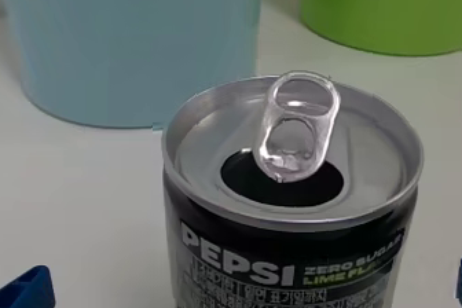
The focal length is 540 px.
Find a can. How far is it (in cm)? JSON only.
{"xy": [286, 234], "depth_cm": 9.1}
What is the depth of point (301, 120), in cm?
11.3
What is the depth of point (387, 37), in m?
0.377
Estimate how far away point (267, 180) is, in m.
0.104
